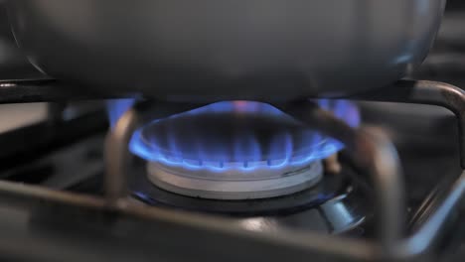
### quick check: the spot at pixel (123, 65) or the gas burner cap located at (234, 181) closer to cam?
the spot at pixel (123, 65)

### what is distance of the spot at pixel (408, 89) to the camera
approx. 35.5 centimetres

### Estimate depth: the spot at pixel (277, 0).
approx. 29.6 centimetres

### More than 30 centimetres between the camera and the spot at pixel (146, 193)? (yes/no)
yes

